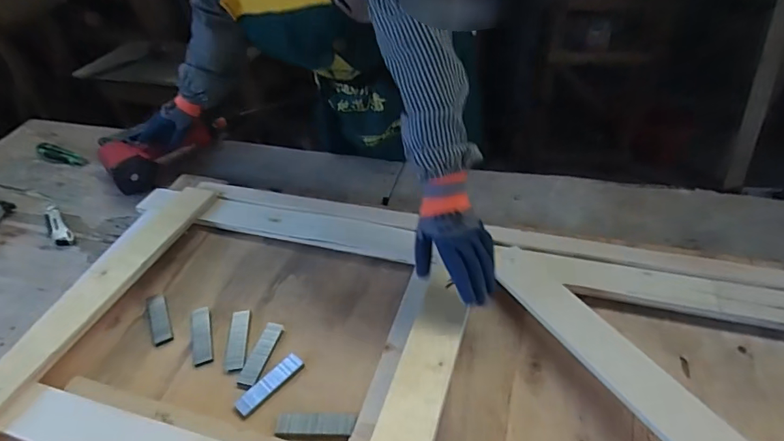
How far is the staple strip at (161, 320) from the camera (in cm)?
79.6
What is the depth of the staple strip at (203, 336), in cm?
77.0
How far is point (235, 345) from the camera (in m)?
0.756
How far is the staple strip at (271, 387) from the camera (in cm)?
69.8
